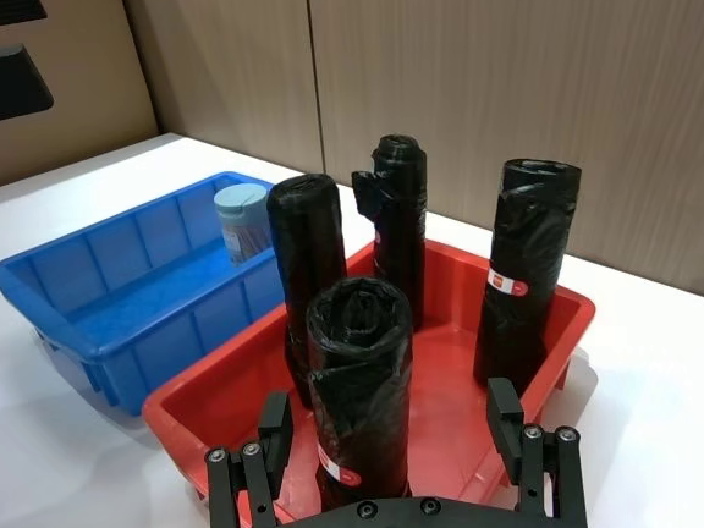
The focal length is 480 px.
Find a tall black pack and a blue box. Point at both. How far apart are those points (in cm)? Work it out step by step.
Tall black pack: at (539, 192), depth: about 27.3 cm
Blue box: at (139, 291), depth: about 46.0 cm
Gap across the image: about 32.8 cm
Depth gap = 46.0 - 27.3 = 18.7 cm
Distance = sqrt(gap across the image^2 + depth gap^2) = sqrt(32.8^2 + 18.7^2) = 37.8 cm
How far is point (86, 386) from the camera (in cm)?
36.3
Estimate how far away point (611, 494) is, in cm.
28.7
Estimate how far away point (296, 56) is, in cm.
60.6
